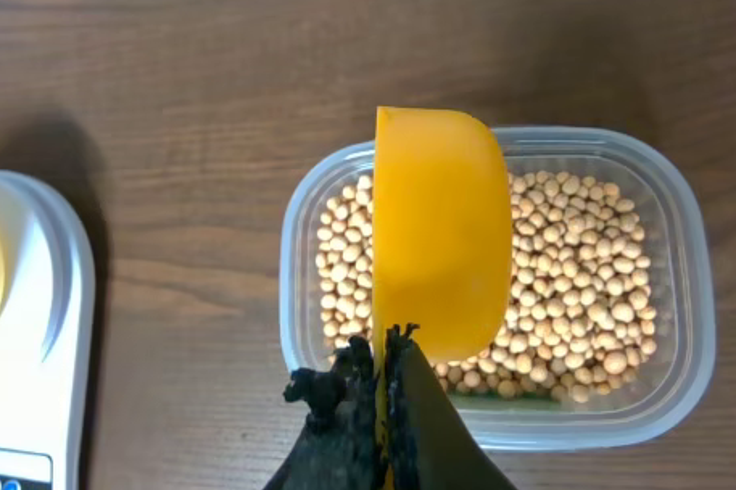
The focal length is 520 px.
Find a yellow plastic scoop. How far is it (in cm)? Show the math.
Pixel: (442, 216)
Edge pixels: (374, 234), (511, 234)
Span in the image = 511 - 374 = 137 px
True span: about 3.1 cm
Distance = focal length * true span / span in the image = 520 * 3.1 / 137 = 11.8 cm
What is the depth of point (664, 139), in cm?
25.4
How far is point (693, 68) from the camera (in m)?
0.256
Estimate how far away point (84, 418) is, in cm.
31.0
